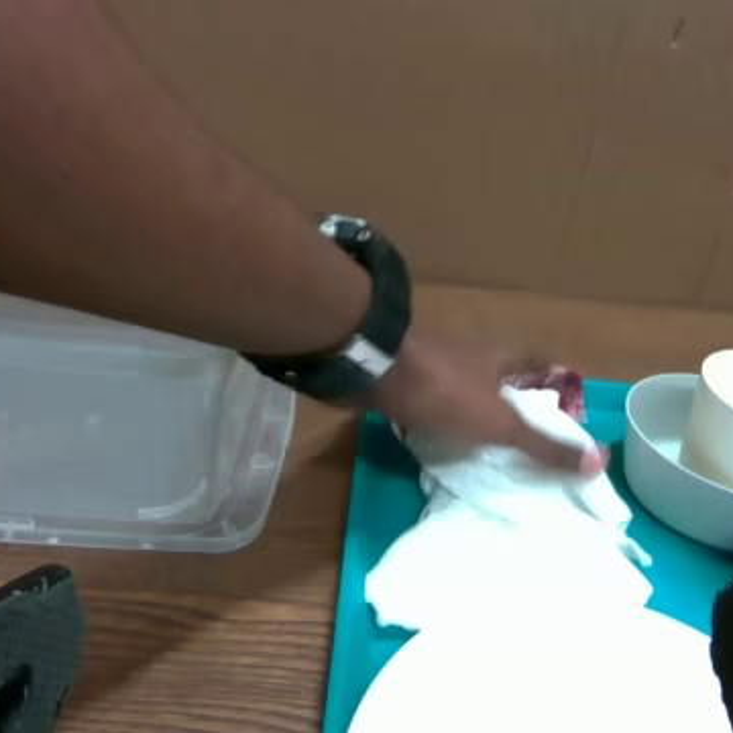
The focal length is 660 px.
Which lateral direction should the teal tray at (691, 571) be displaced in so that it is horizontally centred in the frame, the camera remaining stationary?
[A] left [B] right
A
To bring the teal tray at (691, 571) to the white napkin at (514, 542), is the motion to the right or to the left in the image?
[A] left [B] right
A
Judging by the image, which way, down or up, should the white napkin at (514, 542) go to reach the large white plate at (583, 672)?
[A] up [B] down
B
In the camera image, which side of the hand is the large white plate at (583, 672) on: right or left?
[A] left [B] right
B
